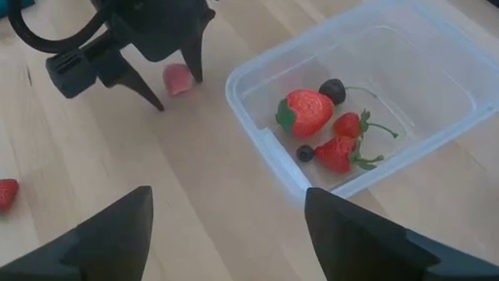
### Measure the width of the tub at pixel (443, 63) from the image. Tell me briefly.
About 0.174 meters.

